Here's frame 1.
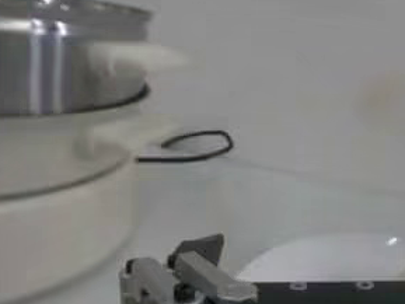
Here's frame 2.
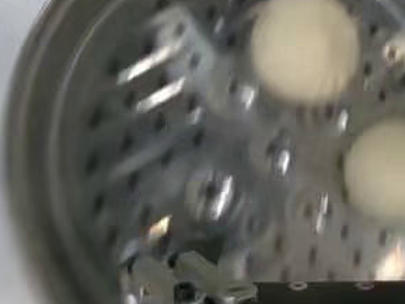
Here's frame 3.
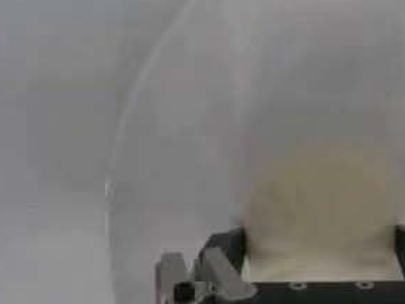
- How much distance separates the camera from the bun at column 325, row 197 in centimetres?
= 22.4
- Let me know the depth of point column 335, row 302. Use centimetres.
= 15.0
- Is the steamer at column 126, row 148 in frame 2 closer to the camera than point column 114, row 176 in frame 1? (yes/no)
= Yes.
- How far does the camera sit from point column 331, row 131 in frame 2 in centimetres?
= 32.7
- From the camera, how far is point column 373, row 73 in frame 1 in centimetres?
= 61.0
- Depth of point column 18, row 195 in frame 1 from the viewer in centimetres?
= 31.9
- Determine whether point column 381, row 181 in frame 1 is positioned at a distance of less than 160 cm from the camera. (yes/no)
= Yes.
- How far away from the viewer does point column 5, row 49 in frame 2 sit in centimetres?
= 46.6
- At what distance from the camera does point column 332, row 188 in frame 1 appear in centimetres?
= 67.8
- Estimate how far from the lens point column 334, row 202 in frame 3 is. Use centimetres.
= 22.3
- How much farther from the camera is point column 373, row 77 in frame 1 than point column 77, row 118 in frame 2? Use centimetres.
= 29.2
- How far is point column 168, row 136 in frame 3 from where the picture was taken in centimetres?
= 21.8
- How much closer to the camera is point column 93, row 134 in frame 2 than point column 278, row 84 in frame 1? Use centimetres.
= 34.6
